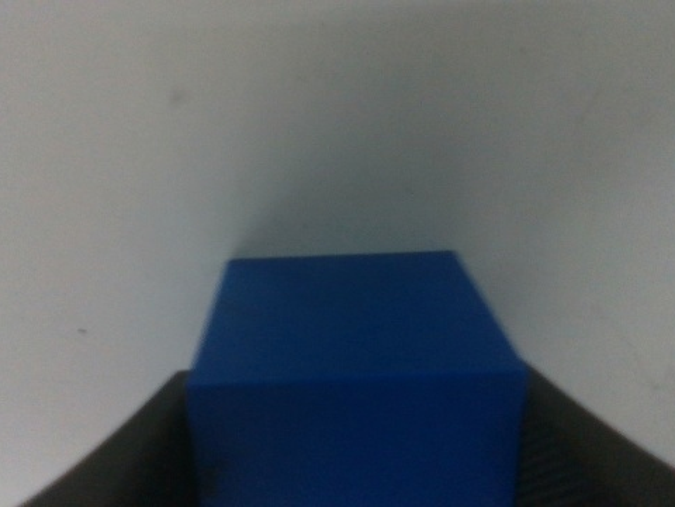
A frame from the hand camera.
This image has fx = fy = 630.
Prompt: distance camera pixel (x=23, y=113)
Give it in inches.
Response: 5.2 inches.

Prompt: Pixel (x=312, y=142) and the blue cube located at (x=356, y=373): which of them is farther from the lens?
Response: Pixel (x=312, y=142) is further away.

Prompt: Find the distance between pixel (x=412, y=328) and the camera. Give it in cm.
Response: Looks like 10.8 centimetres.

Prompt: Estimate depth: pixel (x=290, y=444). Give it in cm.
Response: Roughly 9.6 centimetres from the viewpoint.

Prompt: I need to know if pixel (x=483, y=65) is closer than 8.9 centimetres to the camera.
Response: no

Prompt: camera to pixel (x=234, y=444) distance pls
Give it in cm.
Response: Roughly 9.5 centimetres from the viewpoint.

